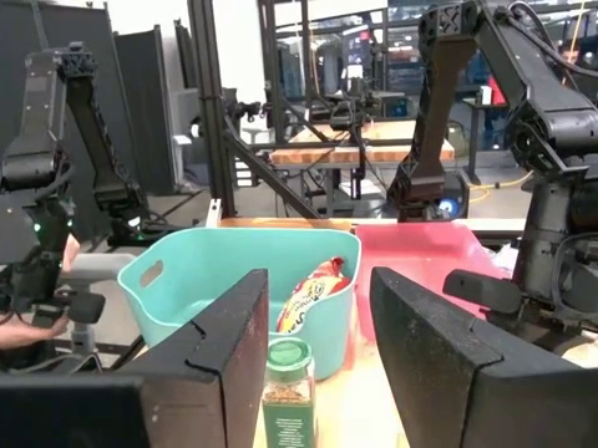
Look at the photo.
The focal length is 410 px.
As for the green-lidded spice jar at (290, 392) and the spot at (532, 49), the farther away is the spot at (532, 49).
A straight line from the green-lidded spice jar at (290, 392) to the spot at (551, 128) would be 32.4 centimeters long.
Looking through the camera, the spot at (310, 390) is about 33.4 centimeters away.
The camera sees the spot at (436, 314) at a depth of 8.0 centimeters.
The z-distance from the camera to the spot at (294, 380) is 32.3 centimeters.
Seen from the camera, of the spot at (591, 36) and the spot at (555, 268) the further one is the spot at (591, 36).
The vector from the spot at (591, 36) to the spot at (532, 49) has a length of 457.6 centimeters.
Straight-line distance, the spot at (294, 380) to the spot at (310, 390): 2.1 centimeters.
